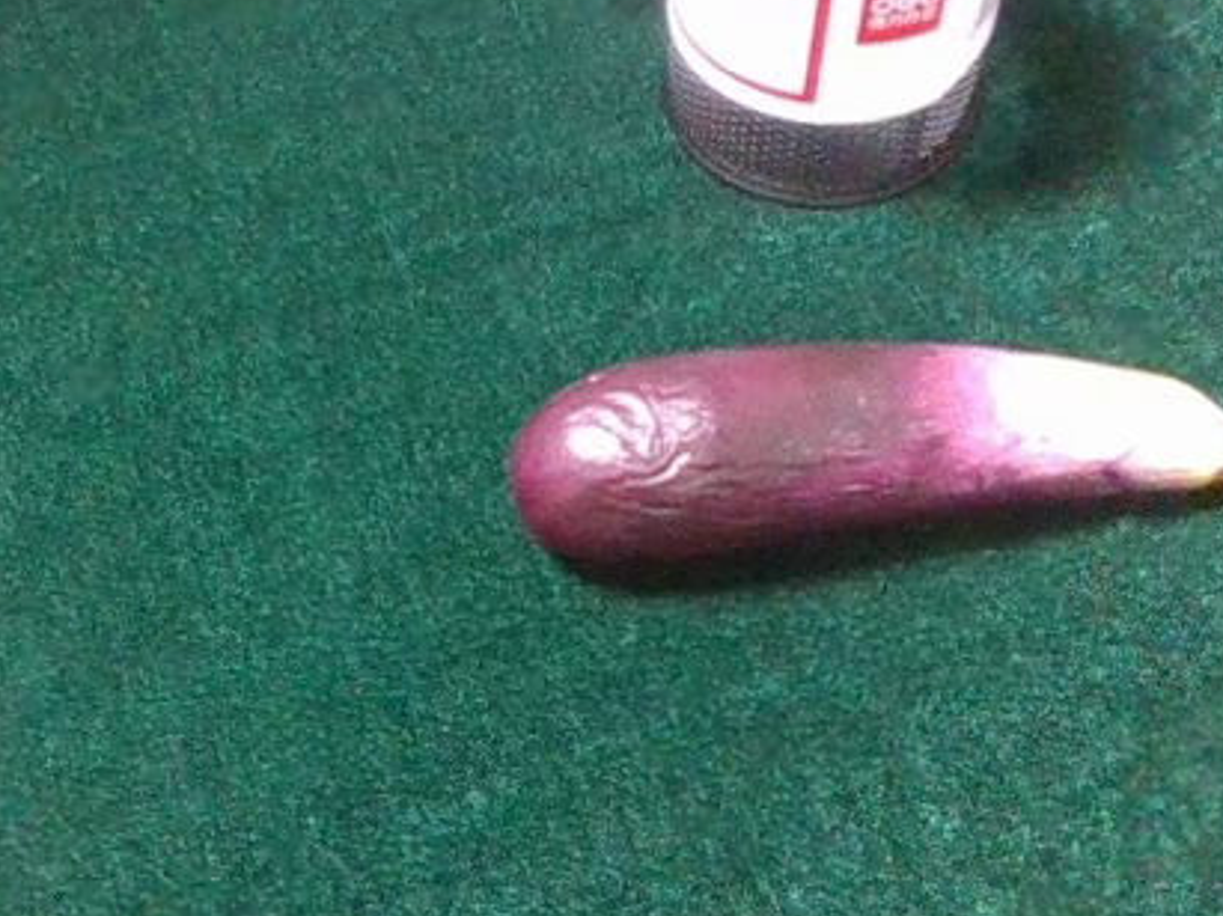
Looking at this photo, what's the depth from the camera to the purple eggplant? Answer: 37.6 cm.
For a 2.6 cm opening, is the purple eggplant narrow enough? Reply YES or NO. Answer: NO.
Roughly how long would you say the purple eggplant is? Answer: 15.3 cm.
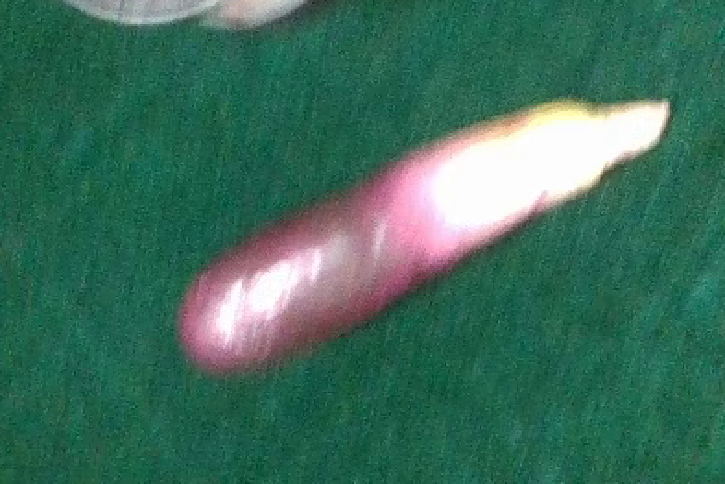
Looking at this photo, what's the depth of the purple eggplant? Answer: 35.1 cm.
